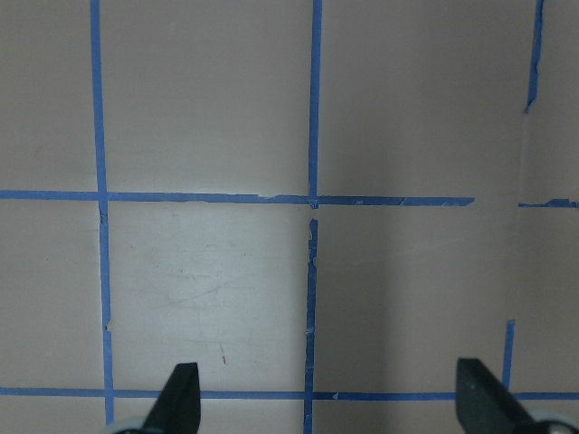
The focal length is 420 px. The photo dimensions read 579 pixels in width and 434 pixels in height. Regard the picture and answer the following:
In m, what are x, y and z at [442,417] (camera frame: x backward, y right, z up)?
(-0.518, 0.186, -0.246)

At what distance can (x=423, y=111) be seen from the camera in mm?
472

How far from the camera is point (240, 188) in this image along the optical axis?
479mm

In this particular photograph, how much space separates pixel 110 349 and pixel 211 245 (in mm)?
176

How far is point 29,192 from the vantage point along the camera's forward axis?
0.475 metres

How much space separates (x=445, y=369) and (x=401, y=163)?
256mm

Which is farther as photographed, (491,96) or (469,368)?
(491,96)

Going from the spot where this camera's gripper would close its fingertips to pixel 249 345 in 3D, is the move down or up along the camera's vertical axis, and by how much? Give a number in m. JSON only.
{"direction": "down", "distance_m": 0.095}

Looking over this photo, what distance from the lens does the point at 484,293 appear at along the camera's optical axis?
1.637 ft

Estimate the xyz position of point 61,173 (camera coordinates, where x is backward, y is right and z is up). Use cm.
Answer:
(-47.3, -26.0, 5.2)

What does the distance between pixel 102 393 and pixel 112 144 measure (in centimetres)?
29.9

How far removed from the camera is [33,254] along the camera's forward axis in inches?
19.06

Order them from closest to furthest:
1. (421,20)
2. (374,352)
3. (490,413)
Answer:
(490,413) → (421,20) → (374,352)

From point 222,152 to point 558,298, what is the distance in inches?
17.12

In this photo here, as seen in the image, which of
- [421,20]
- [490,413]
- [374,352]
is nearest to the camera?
[490,413]

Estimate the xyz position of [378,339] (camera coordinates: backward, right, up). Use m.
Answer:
(-0.504, 0.104, -0.145)

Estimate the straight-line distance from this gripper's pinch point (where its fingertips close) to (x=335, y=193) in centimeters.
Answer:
33.5

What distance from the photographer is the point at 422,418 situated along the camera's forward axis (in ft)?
1.698

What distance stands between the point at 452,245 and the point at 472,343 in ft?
0.406

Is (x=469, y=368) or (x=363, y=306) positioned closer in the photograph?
(x=469, y=368)

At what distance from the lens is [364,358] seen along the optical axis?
0.506 metres

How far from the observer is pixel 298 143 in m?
0.473

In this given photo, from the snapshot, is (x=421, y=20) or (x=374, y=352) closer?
(x=421, y=20)

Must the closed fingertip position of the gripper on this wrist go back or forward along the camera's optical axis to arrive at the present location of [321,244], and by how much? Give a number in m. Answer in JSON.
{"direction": "forward", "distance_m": 0.328}

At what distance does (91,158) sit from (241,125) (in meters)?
0.172

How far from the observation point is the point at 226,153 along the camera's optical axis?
473mm

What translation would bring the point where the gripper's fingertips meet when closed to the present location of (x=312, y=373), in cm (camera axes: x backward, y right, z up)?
(-34.8, 1.3, -13.1)
